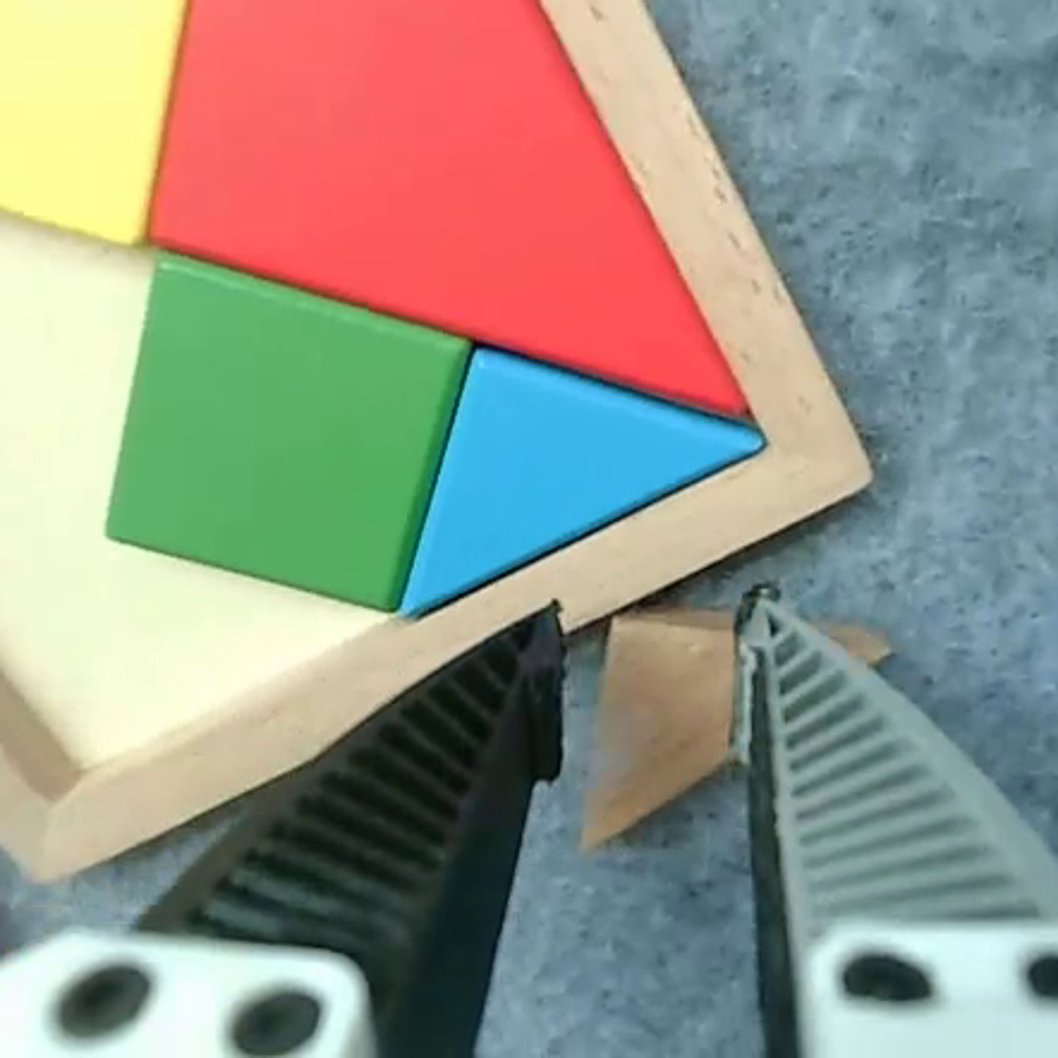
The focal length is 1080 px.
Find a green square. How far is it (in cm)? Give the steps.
Position in the image: (288, 422)
Edge pixels: (133, 393), (433, 477)
Size in pixels = √((433 - 133)² + (477 - 393)²) = 312 px
True size ≈ 3.4 cm
Distance from the camera = focal length × true size / size in pixels = 1080 × 3.4 / 312 = 11.8 cm
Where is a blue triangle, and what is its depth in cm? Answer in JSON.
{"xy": [558, 453], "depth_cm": 12.3}
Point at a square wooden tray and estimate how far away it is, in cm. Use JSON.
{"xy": [101, 688], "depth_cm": 13.8}
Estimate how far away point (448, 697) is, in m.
0.111
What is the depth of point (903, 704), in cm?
10.6
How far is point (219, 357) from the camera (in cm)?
12.0
